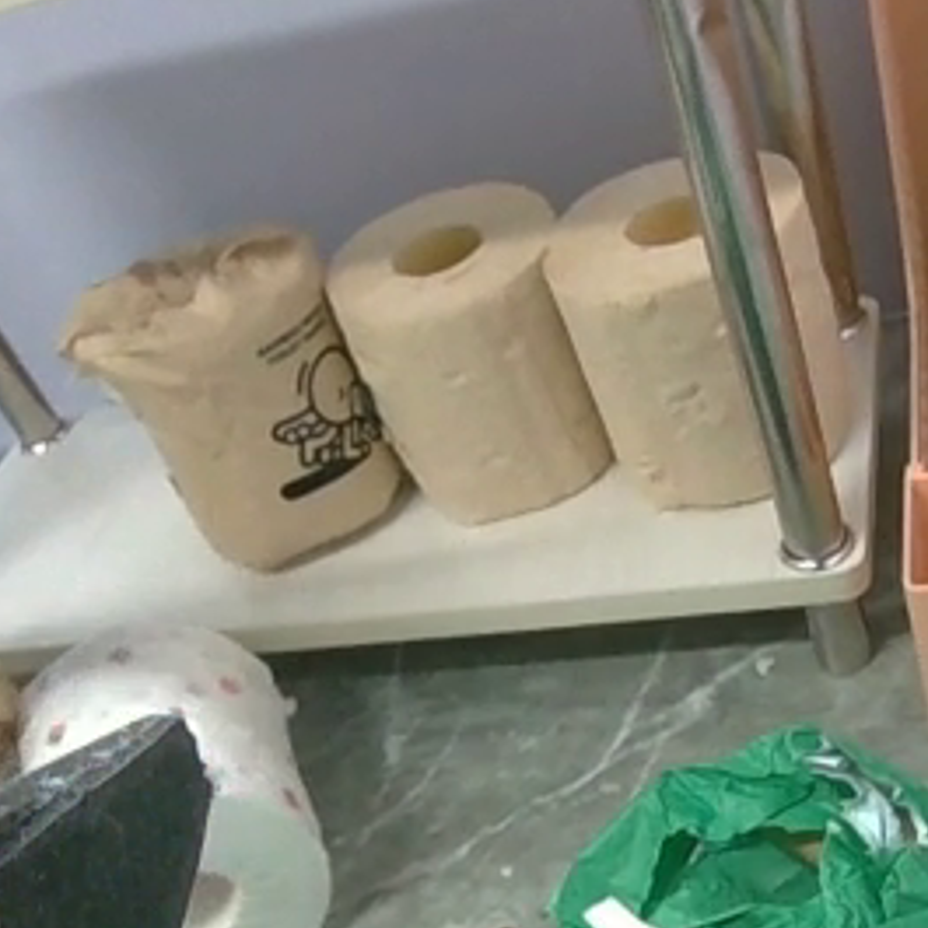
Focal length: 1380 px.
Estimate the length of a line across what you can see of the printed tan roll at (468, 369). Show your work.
True size ≈ 14.9 cm
Endpoints: (427, 196), (504, 516)
Size in the image = √((504 - 427)² + (516 - 196)²) = 329 px
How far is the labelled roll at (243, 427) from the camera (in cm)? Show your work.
True size ≈ 14.3 cm
Endpoints: (168, 254), (300, 556)
Size in the image = √((300 - 168)² + (556 - 254)²) = 330 px
Distance from the camera = focal length × true size / size in the image = 1380 × 14.3 / 330 = 59.8 cm
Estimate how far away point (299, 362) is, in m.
0.572
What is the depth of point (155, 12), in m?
0.733
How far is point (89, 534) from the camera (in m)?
0.701
